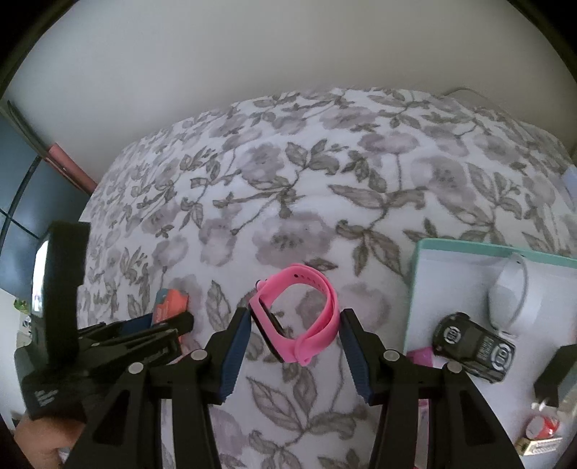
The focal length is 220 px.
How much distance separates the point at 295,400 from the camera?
0.14m

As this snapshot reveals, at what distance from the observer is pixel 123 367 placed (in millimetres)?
82

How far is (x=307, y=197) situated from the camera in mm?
210

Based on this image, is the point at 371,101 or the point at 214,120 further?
the point at 214,120

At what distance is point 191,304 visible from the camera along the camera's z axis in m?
0.20

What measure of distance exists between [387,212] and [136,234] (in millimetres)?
347

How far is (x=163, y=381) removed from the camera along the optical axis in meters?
0.06

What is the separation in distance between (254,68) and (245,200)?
313 millimetres

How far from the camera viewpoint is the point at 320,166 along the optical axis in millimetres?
224

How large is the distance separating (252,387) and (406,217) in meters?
0.19

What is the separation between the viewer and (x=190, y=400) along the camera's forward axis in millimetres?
53

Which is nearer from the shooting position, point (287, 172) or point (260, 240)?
point (260, 240)

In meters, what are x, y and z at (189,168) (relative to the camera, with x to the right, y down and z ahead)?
(-0.165, -0.138, 0.312)

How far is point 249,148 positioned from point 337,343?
26.2 centimetres

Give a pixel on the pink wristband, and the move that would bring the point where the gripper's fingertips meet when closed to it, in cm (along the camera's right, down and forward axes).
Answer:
[298,314], offset (0.4, 1.1, 4.1)

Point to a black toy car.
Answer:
(474, 346)

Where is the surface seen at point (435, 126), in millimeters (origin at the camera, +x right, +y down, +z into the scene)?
(181, -162, 204)

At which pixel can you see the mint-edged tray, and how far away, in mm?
[469, 247], 123 mm

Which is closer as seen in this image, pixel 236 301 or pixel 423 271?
pixel 423 271

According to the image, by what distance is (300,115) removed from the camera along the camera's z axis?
280mm
